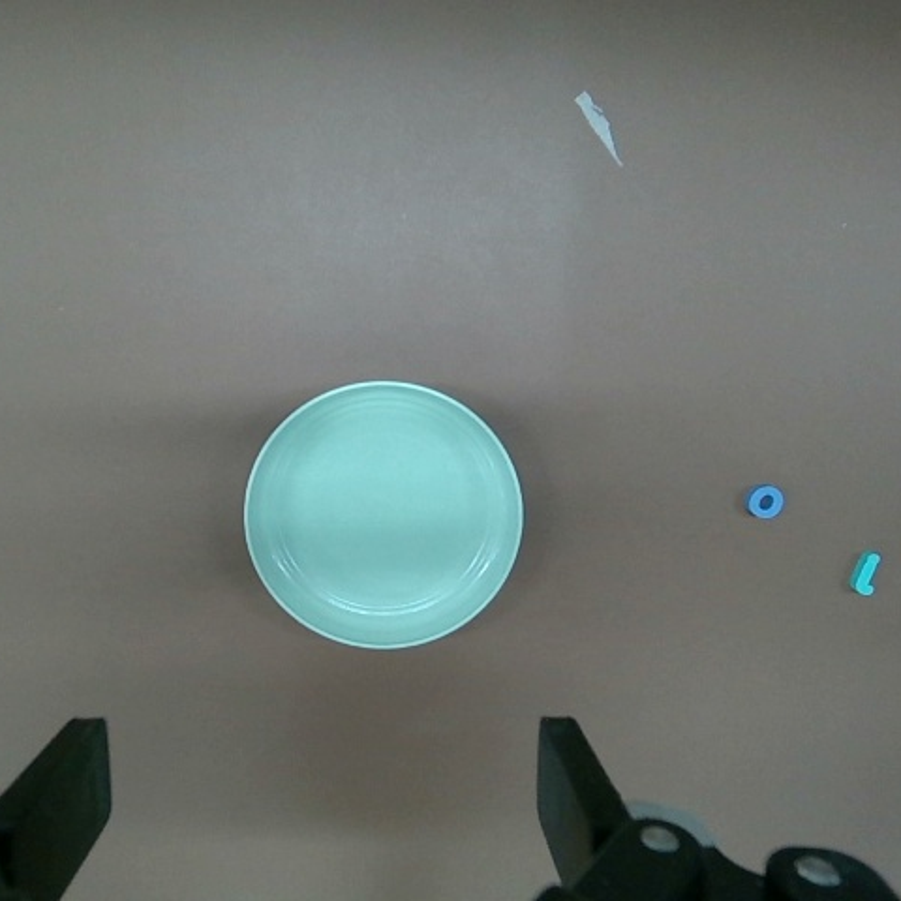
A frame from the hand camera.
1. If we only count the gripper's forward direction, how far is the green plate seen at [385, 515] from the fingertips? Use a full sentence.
The remaining forward travel before the fingers are even with the green plate seen at [385, 515] is 374 mm.
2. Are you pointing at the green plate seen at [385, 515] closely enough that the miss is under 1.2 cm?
nope
